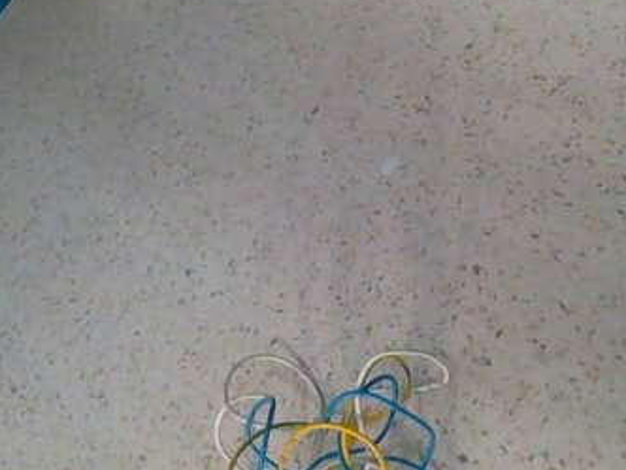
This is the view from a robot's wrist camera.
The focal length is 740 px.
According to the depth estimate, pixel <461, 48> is 0.350 m from the camera.
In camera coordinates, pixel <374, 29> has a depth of 0.388 m.
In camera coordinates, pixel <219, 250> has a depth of 0.375 m.
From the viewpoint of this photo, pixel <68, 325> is 0.409 m away.
